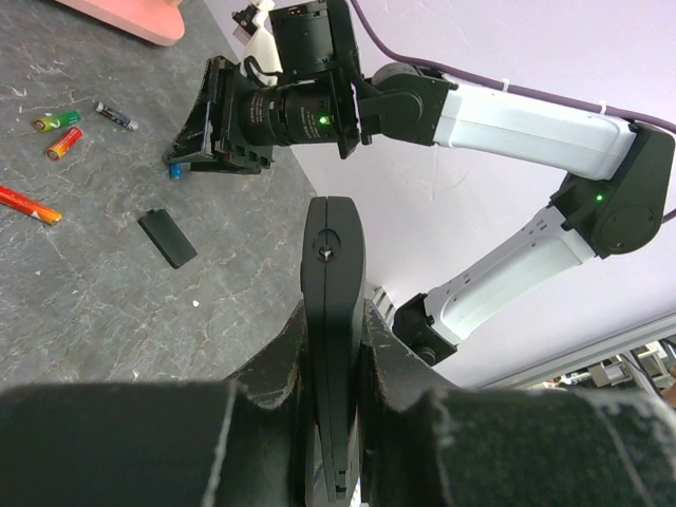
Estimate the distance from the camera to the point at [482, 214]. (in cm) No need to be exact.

80 centimeters

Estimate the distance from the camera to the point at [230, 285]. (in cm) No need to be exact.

45 centimeters

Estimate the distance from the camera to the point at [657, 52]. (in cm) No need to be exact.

67 centimeters

